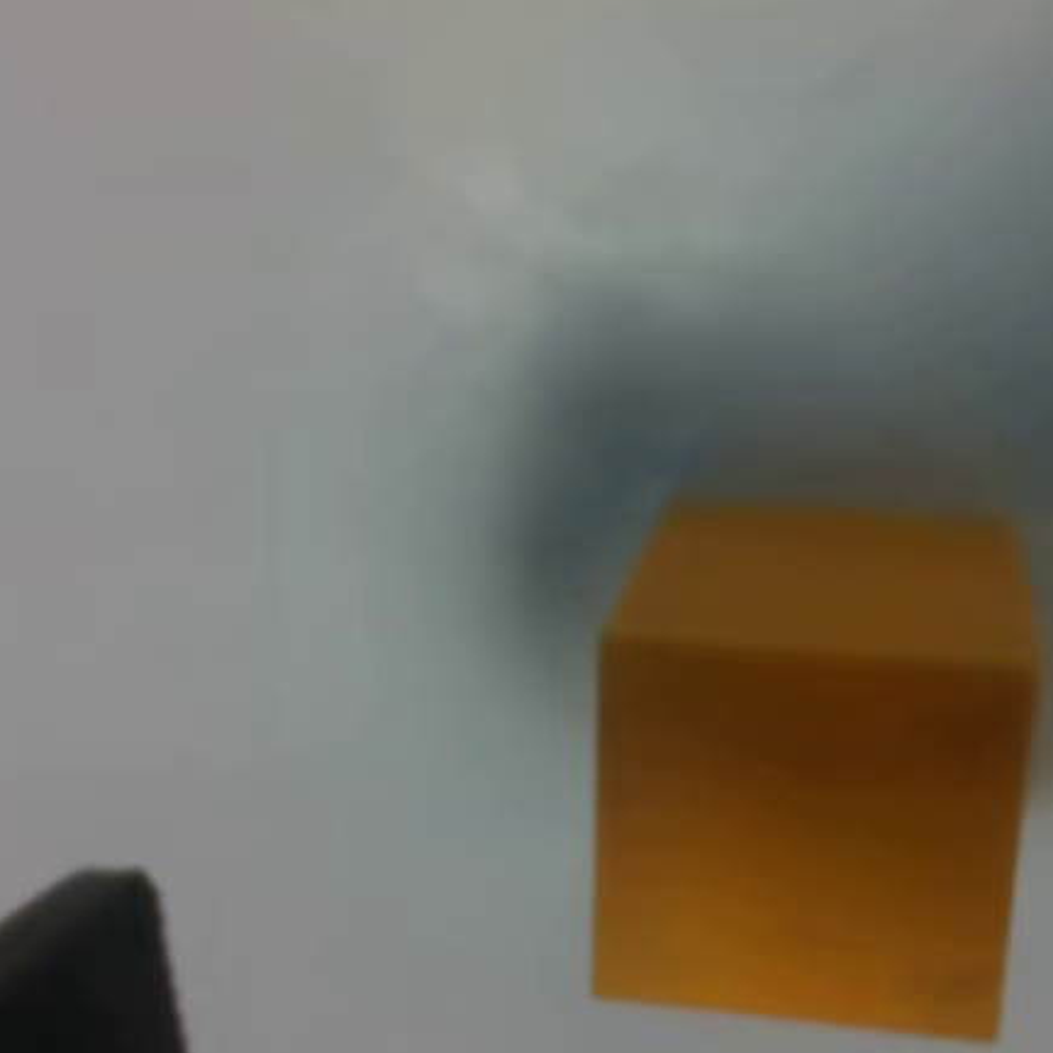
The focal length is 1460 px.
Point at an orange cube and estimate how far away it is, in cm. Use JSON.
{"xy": [817, 769], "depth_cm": 13.7}
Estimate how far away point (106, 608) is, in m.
0.181
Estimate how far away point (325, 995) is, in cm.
19.4
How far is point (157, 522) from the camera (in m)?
0.176
